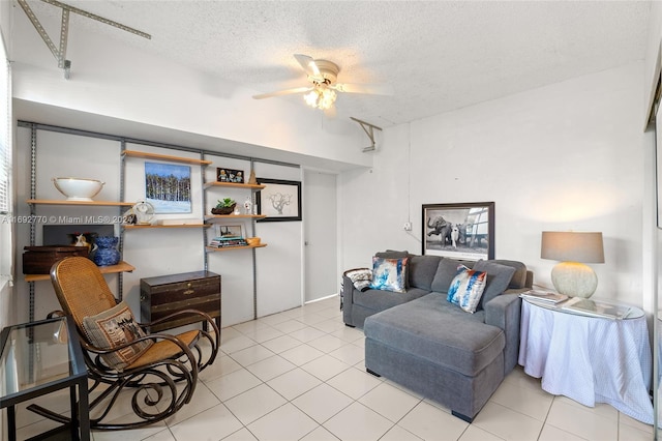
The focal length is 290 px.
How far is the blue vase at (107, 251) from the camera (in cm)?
261.1
